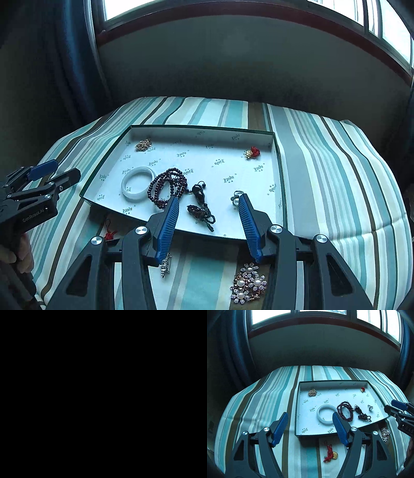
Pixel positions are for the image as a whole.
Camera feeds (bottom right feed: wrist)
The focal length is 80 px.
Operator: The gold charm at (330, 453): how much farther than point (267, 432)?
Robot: 0.083 m
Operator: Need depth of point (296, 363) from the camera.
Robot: 0.740 m
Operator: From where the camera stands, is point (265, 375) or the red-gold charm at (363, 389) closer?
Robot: The red-gold charm at (363, 389)
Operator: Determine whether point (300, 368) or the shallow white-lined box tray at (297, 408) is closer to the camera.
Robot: The shallow white-lined box tray at (297, 408)
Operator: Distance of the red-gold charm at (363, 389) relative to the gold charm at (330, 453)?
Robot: 0.300 m
